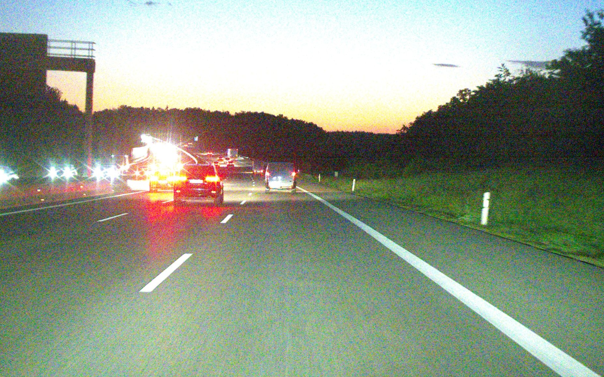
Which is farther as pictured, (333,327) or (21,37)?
(21,37)

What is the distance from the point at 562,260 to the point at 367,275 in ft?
15.2

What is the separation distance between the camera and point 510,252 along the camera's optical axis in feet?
69.0

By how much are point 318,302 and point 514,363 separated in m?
4.12

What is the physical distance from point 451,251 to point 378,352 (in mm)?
11767

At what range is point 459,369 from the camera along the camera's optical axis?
8.64 m

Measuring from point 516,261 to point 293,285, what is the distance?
5.87 m

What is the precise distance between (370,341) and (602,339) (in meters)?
2.18

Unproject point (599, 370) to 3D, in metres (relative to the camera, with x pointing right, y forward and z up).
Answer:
(2.28, 8.69, -1.39)

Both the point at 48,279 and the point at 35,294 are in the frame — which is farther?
the point at 48,279

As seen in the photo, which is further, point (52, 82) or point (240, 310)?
point (52, 82)

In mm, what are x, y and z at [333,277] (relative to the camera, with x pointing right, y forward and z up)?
(433, 15777, -1232)

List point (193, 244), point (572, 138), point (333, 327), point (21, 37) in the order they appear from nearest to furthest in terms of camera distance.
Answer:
point (333, 327) < point (193, 244) < point (21, 37) < point (572, 138)

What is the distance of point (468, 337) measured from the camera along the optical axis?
1027 cm

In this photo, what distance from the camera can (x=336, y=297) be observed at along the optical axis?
43.8ft

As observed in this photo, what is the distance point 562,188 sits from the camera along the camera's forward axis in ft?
133

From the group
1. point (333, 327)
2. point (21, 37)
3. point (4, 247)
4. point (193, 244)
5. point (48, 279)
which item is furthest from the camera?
point (21, 37)

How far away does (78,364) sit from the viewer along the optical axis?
8.66 m

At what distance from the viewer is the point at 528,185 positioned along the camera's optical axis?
44.1m

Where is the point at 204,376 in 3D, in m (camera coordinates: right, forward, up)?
(-0.71, 8.29, -1.37)

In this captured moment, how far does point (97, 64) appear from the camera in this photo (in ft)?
213

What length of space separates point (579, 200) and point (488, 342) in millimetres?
27973

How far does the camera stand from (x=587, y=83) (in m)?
80.0
